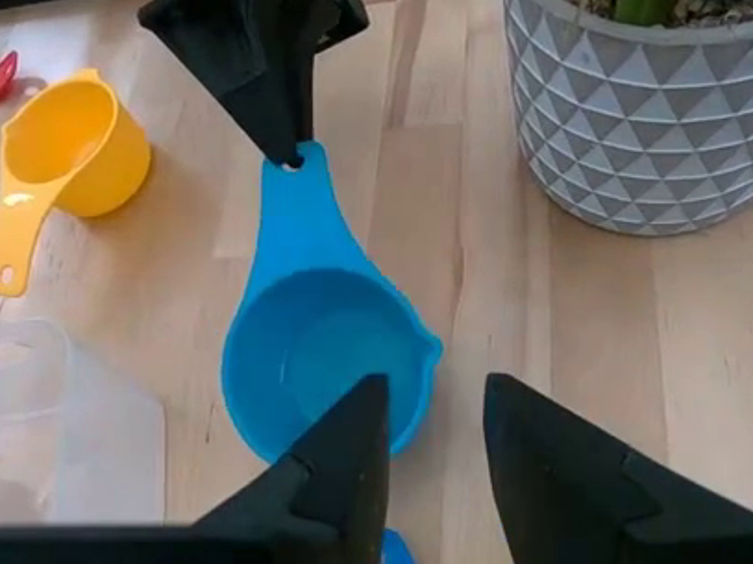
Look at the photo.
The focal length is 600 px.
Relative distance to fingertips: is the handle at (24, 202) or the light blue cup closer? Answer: light blue cup
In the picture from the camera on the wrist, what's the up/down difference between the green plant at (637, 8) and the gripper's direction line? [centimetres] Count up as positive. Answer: 8.1
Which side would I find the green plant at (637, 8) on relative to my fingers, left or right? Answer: right
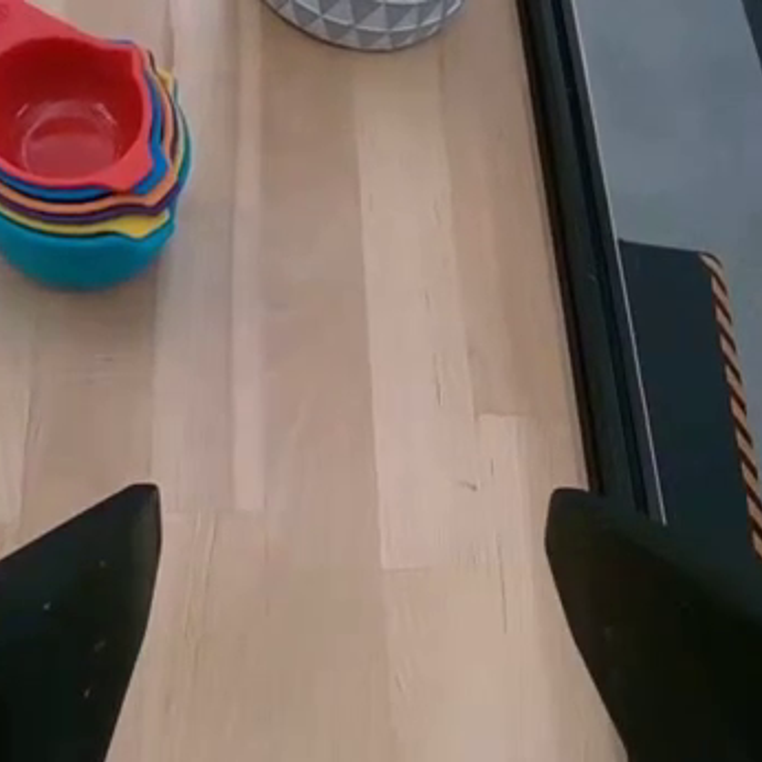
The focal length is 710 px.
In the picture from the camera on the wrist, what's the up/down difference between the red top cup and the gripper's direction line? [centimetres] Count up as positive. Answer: 7.0
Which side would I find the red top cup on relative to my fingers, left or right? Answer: left
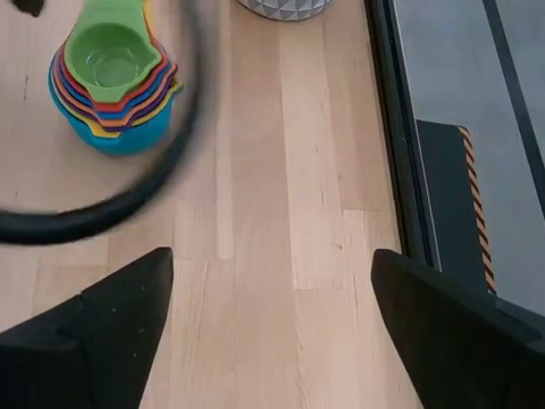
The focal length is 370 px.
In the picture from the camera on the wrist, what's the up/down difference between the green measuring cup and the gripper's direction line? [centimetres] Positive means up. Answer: 6.2
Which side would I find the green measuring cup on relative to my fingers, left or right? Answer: left
